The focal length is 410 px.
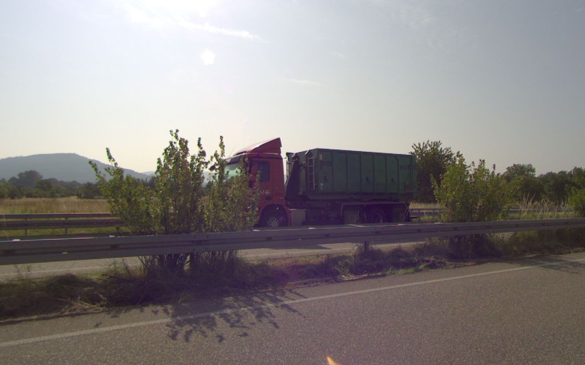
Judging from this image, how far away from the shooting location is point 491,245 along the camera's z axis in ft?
36.7

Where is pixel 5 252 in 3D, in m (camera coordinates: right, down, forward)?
(-3.80, 0.90, 5.26)

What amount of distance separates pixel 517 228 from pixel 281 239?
820cm

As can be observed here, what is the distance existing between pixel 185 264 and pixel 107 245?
4.45ft

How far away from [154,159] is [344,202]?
1101 cm

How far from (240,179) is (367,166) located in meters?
11.6

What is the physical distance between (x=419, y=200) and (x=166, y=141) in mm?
14653

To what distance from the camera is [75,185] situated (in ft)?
185

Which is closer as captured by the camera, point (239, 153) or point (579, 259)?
point (239, 153)

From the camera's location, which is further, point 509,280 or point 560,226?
point 560,226

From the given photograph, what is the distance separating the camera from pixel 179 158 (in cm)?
715

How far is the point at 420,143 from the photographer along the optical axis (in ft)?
215

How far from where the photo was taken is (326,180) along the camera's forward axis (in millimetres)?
17996

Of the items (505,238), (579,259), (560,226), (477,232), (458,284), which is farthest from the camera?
(560,226)

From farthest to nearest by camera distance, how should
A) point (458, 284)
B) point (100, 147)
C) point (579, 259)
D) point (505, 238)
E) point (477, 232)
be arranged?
point (505, 238)
point (477, 232)
point (579, 259)
point (100, 147)
point (458, 284)

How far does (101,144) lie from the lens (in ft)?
21.7

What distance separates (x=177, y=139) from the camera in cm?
743

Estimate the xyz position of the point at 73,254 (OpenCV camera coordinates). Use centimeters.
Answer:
(-313, 99, 572)

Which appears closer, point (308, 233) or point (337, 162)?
point (308, 233)

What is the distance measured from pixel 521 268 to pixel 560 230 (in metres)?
7.22

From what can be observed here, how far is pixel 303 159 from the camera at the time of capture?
51.9 ft

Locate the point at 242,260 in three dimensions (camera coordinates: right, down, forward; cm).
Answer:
(-92, 136, 744)

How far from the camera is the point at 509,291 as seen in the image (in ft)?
20.3
